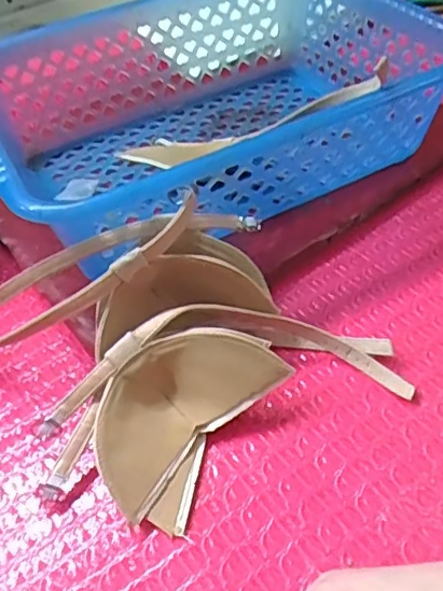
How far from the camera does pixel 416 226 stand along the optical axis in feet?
1.582

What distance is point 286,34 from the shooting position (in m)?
0.625

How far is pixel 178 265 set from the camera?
1.193ft

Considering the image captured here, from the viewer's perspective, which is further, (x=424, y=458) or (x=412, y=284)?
(x=412, y=284)

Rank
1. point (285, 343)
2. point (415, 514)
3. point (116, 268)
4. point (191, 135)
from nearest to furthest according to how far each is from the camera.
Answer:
1. point (415, 514)
2. point (116, 268)
3. point (285, 343)
4. point (191, 135)

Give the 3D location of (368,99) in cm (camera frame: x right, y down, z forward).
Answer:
(9.9, -13.3, 41.4)

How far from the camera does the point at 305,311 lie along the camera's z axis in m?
0.427

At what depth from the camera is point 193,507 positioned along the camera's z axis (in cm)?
32.8

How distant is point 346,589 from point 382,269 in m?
0.280

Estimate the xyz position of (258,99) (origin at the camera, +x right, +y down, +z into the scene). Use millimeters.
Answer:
(36, -194, 606)

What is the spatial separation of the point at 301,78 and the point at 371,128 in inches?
8.10

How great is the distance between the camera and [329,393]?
0.375m

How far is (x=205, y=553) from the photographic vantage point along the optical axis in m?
0.310

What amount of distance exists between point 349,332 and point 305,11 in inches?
14.20

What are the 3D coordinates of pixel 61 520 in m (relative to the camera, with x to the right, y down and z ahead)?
(-0.090, 0.127, 0.333)

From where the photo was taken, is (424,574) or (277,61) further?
(277,61)

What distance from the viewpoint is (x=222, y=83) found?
2.032 feet

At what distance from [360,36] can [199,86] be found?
0.524 ft

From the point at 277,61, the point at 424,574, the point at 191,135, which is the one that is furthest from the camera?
the point at 277,61

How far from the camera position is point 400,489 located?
1.068ft

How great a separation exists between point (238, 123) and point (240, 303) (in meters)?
0.259

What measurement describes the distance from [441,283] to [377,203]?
104mm

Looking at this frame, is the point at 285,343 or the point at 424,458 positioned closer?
the point at 424,458
